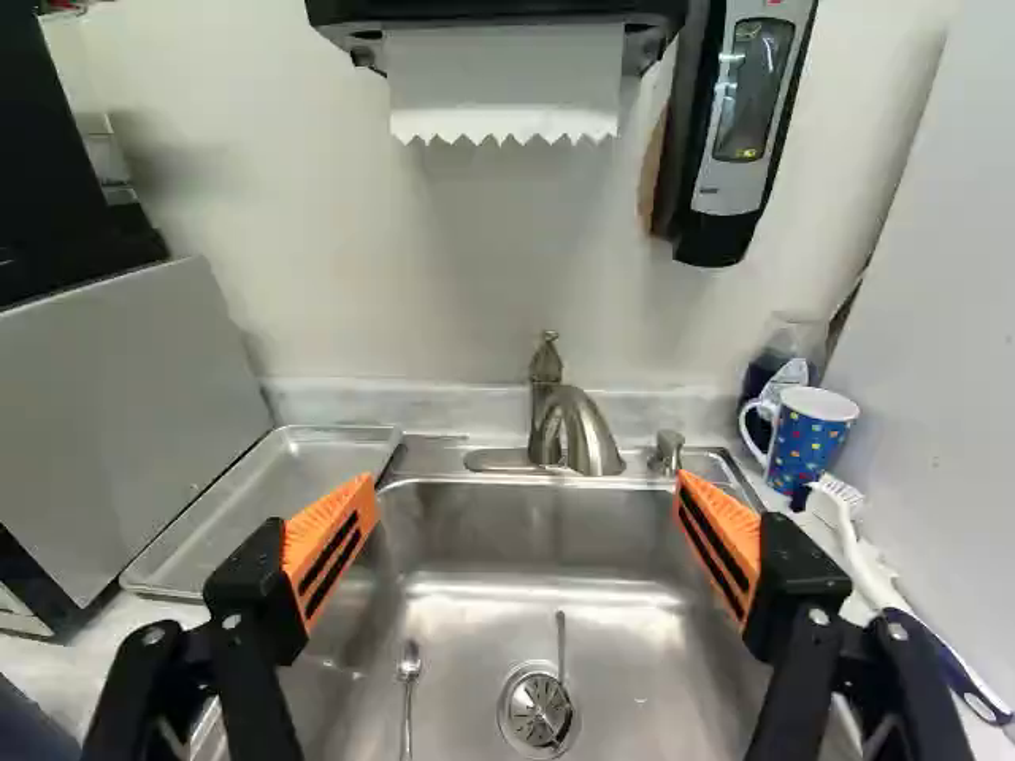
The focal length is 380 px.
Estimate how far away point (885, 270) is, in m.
0.460
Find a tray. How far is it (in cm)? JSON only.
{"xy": [297, 463], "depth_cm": 62.7}
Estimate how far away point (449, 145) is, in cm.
50.0
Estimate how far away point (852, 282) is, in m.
0.530
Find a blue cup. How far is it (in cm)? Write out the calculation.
Location: (815, 419)
Edges: (783, 391), (825, 469)
Apparent size = sqrt((825 - 783)^2 + (469 - 391)^2) = 89 px
Actual size: about 11.8 cm
Depth = focal length * actual size / apparent size = 380 * 11.8 / 89 = 50.4 cm
